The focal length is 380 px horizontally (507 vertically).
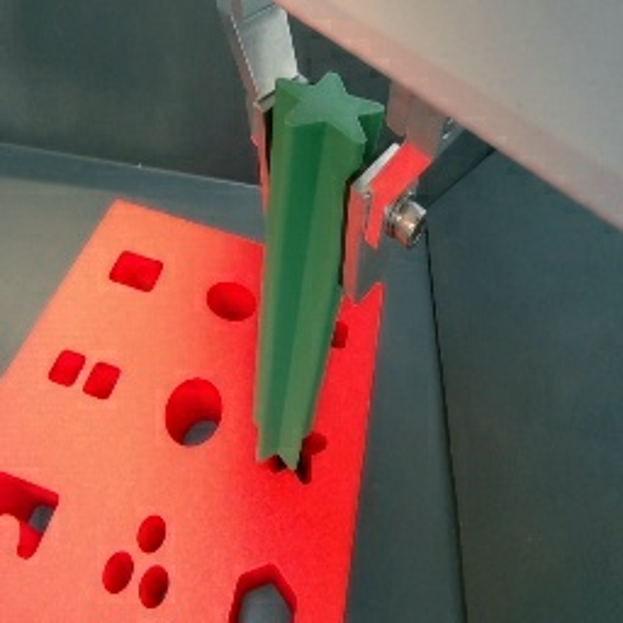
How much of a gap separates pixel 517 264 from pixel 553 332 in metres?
0.06

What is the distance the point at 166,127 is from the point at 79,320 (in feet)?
0.65

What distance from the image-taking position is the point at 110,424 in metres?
0.23

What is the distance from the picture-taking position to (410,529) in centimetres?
26.8

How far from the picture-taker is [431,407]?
0.31 m

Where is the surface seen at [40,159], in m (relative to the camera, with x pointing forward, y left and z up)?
(0.405, 0.284, 0.123)

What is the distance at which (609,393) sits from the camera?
229 mm

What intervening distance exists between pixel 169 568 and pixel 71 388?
108mm

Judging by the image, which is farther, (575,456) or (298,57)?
(298,57)

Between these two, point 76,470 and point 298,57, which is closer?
point 76,470

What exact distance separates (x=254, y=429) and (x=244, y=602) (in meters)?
0.08

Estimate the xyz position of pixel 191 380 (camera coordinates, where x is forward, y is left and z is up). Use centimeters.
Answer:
(25.0, 7.5, -3.4)

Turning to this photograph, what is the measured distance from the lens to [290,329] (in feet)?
0.54

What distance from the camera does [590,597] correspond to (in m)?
0.20

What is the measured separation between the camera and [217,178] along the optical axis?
1.363 feet

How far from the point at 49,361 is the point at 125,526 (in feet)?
0.33

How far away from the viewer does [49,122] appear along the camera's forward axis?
39.8cm

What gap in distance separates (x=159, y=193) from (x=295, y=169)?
321mm

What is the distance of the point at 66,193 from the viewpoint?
0.39 metres

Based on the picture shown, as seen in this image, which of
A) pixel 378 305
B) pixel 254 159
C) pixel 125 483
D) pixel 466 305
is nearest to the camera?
pixel 125 483

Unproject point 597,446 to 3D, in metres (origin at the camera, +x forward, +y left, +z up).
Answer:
(0.224, -0.174, -0.060)

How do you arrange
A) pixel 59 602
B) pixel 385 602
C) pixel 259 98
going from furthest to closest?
pixel 385 602, pixel 59 602, pixel 259 98

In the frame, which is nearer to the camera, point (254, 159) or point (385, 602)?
point (385, 602)
